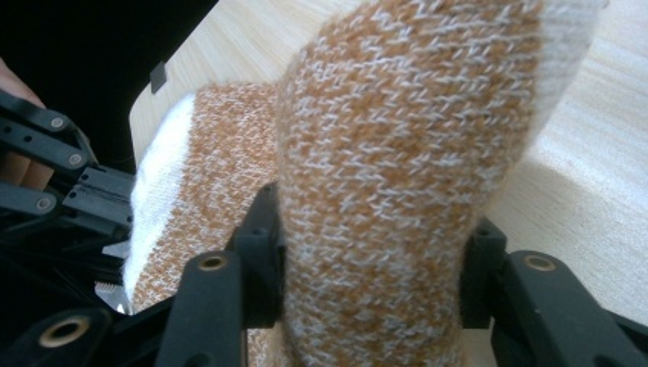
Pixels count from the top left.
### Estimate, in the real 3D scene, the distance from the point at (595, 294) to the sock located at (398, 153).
~7.6 centimeters

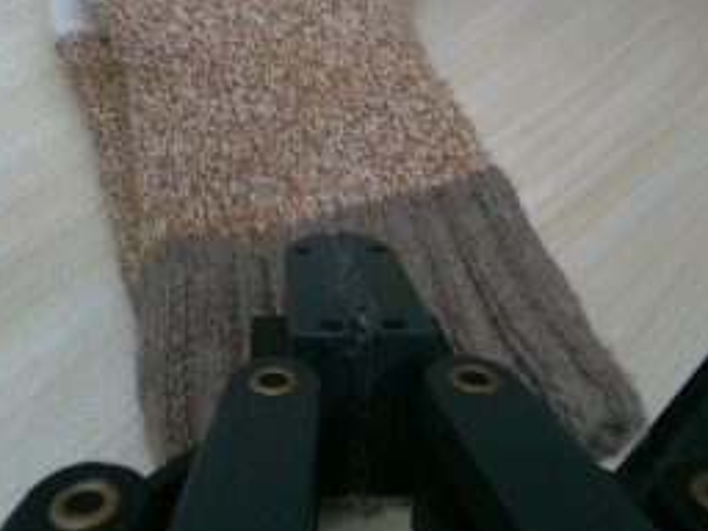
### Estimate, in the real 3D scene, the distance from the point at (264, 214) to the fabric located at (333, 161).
~2.6 centimeters

